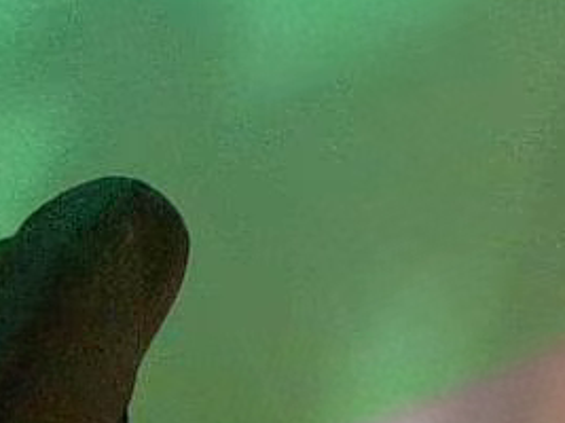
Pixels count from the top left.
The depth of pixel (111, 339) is 8.4 centimeters.
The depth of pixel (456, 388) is 39.7 centimeters.
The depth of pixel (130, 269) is 9.2 centimeters.
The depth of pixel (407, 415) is 39.8 centimeters.
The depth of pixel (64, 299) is 7.6 centimeters.
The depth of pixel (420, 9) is 27.9 centimeters.
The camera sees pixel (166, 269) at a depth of 10.4 centimeters.
